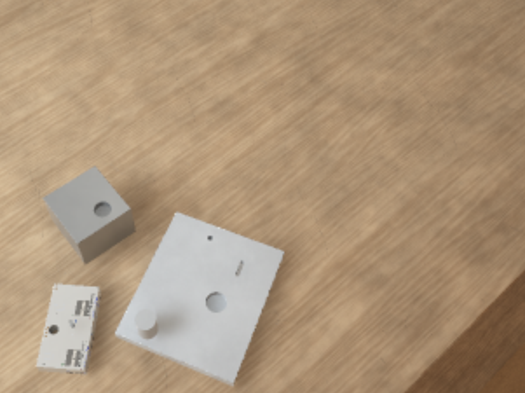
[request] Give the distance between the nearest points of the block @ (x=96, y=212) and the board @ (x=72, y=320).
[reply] 3.3 centimetres
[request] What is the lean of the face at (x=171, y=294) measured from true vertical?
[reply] 90 degrees
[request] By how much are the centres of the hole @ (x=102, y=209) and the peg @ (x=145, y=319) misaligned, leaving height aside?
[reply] 13.9 centimetres
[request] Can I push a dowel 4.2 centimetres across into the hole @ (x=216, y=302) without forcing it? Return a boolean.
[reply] False
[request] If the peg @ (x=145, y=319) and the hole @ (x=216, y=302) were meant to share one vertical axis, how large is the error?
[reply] 8.2 centimetres
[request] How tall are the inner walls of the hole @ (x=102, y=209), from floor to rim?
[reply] 0.9 centimetres
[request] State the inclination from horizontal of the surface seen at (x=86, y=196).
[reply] 1 degree
